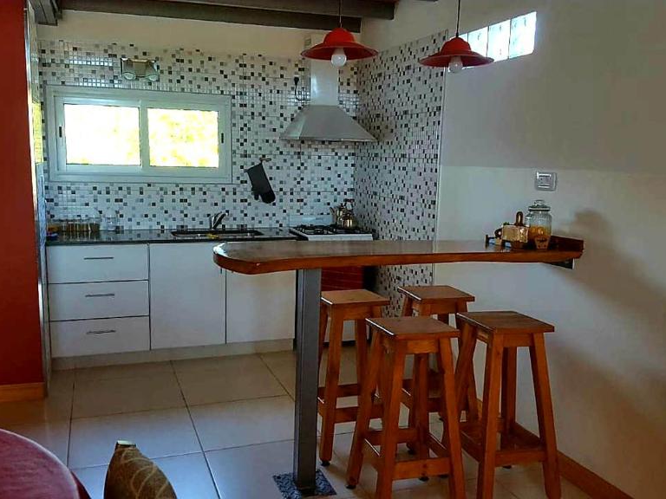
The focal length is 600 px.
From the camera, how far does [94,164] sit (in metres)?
4.23

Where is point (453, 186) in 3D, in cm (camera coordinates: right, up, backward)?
(72, 37, -357)

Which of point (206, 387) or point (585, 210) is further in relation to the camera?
point (206, 387)

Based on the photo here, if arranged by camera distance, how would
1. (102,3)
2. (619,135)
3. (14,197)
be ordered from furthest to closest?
(102,3)
(14,197)
(619,135)

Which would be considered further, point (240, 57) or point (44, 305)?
point (240, 57)

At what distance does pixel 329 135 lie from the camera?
168 inches

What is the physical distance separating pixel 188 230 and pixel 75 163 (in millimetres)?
917

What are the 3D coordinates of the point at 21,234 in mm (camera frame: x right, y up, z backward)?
(-1731, 84, -3267)

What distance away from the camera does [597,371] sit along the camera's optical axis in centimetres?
257

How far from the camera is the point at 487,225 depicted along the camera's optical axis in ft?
10.6

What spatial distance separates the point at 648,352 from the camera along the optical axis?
2349mm

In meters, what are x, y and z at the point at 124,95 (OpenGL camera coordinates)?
(-1.49, 1.10, -4.22)

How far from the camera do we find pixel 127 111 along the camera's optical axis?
4.30 meters

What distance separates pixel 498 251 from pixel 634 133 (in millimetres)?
685

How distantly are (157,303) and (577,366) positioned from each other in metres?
2.61

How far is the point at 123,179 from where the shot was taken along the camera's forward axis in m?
4.28

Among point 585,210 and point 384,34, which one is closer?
point 585,210

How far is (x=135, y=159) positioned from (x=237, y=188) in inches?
30.5

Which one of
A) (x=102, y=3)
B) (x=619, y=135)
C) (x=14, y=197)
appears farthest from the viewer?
(x=102, y=3)

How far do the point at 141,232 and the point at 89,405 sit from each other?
1.35 m

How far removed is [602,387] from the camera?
2.56m

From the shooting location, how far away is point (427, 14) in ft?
12.6

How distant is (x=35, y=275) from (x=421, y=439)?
2291mm
